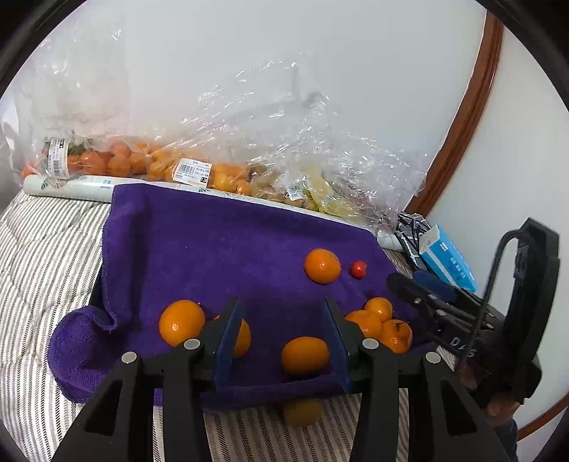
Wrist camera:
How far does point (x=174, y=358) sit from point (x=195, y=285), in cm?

12.5 cm.

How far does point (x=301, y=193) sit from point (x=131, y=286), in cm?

26.4 cm.

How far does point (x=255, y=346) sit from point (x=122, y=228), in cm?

15.3 cm.

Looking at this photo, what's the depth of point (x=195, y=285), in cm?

18.4 cm.

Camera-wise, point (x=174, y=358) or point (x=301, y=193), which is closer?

Point (x=174, y=358).

